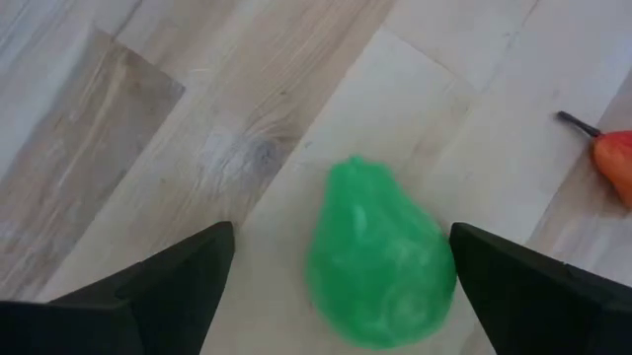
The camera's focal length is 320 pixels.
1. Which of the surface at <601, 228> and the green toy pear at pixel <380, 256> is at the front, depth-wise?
The green toy pear at pixel <380, 256>
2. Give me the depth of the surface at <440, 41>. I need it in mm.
Roughly 116 mm
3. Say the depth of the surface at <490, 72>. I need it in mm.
Roughly 116 mm
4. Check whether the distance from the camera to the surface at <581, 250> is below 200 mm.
Yes
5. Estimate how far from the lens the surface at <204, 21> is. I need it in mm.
Roughly 112 mm
